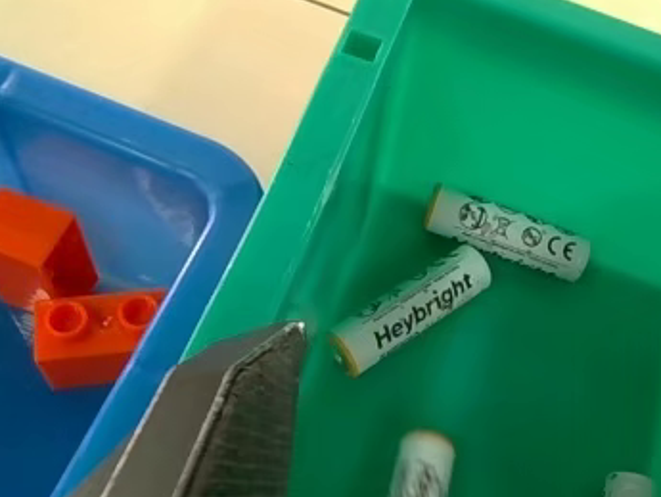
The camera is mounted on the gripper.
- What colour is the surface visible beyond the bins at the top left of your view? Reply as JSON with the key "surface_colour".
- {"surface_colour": "cream"}
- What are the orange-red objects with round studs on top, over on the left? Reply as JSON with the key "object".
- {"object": "toy building bricks"}
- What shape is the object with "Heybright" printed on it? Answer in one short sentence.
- It is a cylinder.
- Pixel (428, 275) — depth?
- 21.5 centimeters
